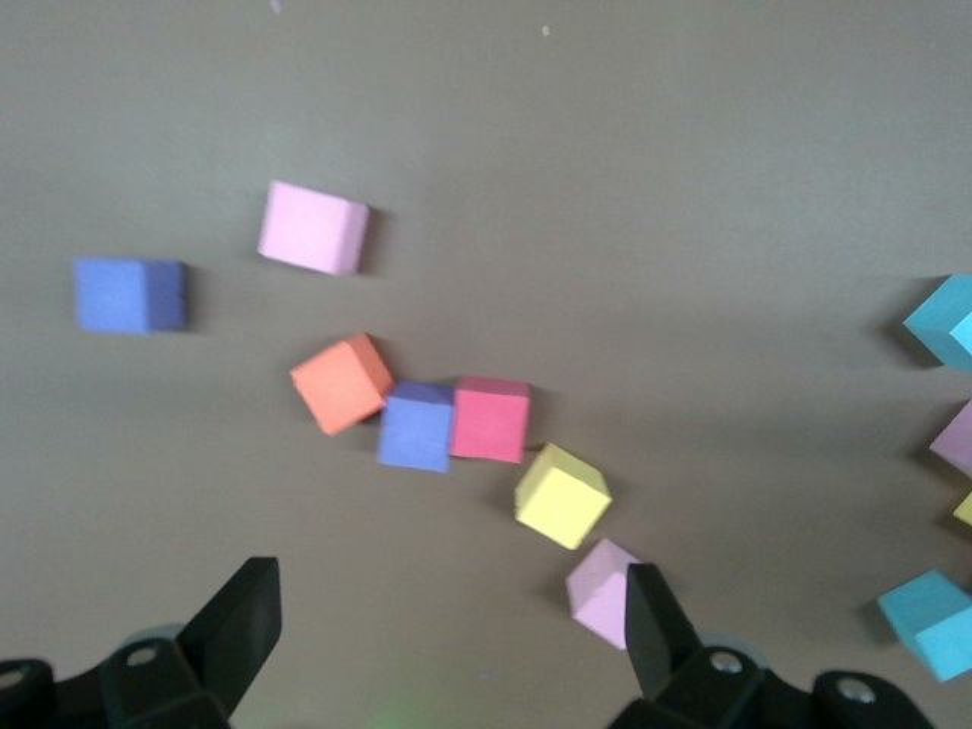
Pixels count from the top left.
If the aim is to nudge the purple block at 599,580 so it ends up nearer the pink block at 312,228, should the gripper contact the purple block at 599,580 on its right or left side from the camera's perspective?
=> Right
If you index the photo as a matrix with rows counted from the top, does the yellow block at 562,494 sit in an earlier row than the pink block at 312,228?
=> No
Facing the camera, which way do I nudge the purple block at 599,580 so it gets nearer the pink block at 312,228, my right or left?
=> Right
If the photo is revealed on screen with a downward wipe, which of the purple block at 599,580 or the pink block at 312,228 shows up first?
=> The pink block
